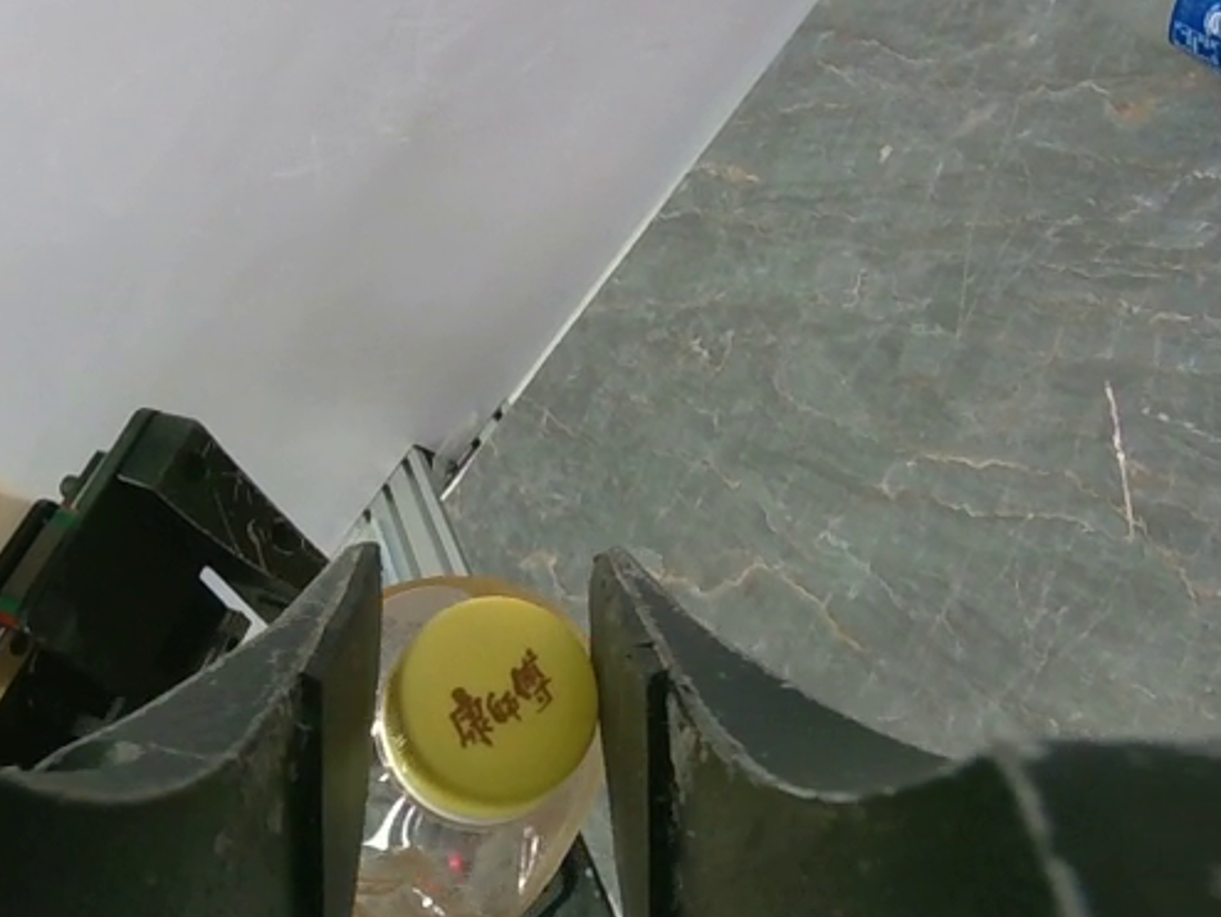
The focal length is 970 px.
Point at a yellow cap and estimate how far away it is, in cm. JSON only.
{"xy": [488, 715], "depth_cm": 13.4}
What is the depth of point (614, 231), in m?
0.764
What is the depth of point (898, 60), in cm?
55.3
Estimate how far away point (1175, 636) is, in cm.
33.8
